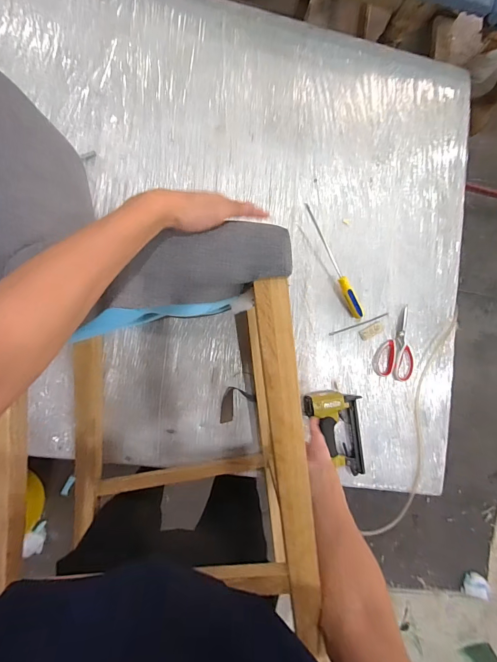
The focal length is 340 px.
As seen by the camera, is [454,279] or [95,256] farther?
[454,279]

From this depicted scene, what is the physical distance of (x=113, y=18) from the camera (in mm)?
776

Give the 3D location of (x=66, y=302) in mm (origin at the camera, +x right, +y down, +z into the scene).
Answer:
(-160, -27, 299)

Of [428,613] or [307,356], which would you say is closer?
[307,356]

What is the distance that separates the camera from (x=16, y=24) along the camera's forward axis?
29.38 inches

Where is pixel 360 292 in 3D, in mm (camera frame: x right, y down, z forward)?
(291, -106, 876)

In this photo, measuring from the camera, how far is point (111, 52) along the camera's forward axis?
773 mm

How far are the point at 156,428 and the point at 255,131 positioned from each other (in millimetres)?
766

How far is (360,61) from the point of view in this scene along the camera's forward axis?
0.893 meters

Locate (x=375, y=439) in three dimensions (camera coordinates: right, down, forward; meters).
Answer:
(0.317, 0.263, 0.878)

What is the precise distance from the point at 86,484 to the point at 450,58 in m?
2.413

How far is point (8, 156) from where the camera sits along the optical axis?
0.444 m

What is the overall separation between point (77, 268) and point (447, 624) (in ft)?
6.751

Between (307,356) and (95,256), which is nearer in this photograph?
(95,256)

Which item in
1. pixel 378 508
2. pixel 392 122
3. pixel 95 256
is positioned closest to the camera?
pixel 95 256

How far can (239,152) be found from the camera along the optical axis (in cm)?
82.3

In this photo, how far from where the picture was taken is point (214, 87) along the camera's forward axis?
2.668 ft

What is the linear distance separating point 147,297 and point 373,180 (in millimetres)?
762

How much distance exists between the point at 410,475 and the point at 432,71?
112.5cm

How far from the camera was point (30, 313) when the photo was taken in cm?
27.6

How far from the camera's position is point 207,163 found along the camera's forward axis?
0.807 m

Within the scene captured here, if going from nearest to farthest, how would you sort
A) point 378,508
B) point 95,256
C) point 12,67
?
point 95,256 < point 12,67 < point 378,508

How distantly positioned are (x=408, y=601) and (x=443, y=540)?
286mm
